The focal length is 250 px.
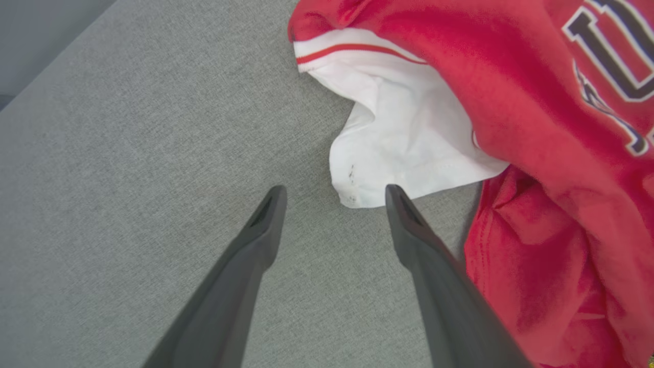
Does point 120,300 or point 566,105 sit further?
point 120,300

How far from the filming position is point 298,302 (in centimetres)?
17.4

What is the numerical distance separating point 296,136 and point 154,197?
0.345ft

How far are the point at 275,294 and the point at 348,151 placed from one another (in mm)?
111

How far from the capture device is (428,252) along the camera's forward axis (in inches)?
2.95

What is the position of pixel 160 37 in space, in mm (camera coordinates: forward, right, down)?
(165, -113, -95)

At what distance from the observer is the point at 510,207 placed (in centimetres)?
15.1

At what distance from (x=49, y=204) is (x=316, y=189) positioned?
0.641 ft

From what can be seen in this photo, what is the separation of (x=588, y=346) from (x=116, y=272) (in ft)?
1.094

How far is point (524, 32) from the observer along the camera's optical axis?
108 millimetres

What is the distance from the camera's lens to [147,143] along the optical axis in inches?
6.52

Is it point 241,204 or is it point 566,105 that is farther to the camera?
point 241,204

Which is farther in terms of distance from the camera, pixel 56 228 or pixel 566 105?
pixel 56 228

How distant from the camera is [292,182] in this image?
0.541 ft

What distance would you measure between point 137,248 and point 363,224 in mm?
158

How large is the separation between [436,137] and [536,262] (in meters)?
0.099

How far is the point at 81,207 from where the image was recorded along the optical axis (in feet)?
0.557

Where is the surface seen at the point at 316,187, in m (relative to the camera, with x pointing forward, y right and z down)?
(0.165, -0.006, 0.008)

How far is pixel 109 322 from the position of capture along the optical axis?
17.6 centimetres

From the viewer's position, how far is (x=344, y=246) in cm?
16.9

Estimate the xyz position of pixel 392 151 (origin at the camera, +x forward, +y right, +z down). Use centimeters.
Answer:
(16.3, 4.4, -1.6)
